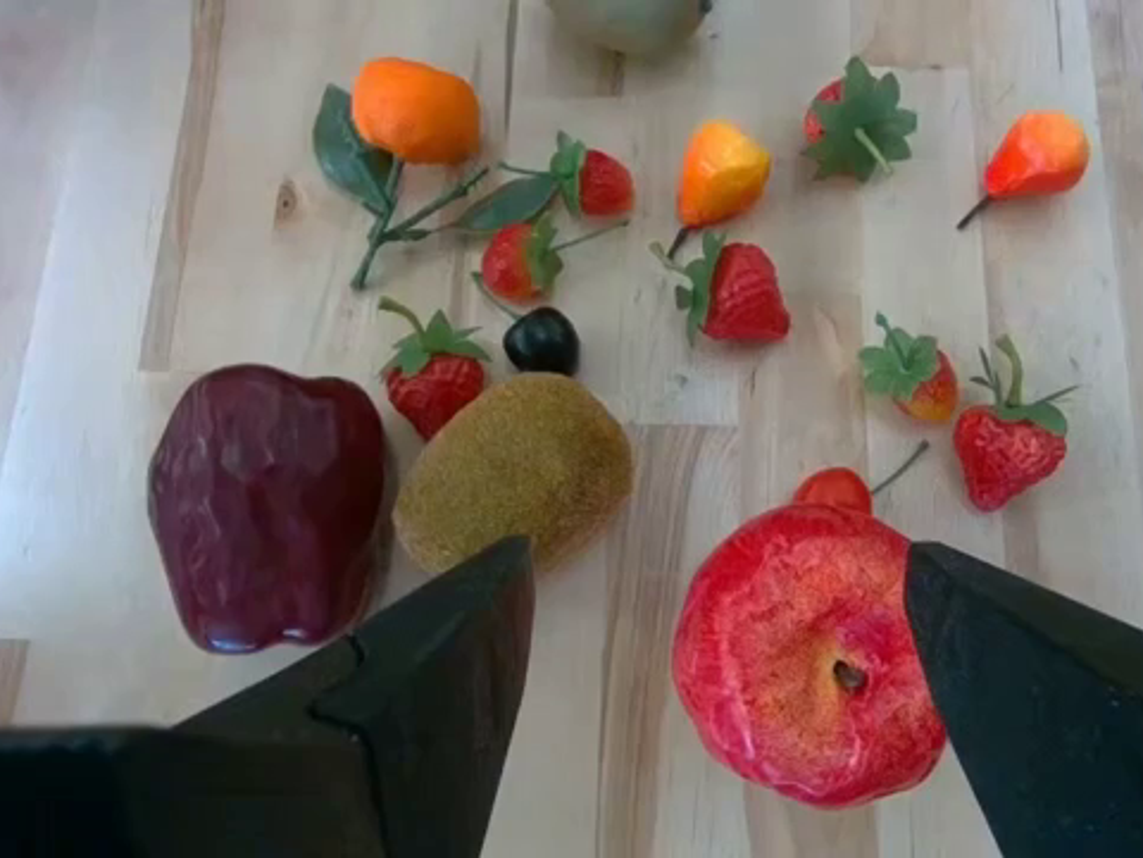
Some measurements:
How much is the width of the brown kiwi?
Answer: Roughly 0.067 metres.
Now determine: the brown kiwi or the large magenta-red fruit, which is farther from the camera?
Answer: The brown kiwi is further.
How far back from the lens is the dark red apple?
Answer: Depth: 0.208 metres.
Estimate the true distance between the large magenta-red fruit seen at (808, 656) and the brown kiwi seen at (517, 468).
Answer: Estimated: 0.091 metres.
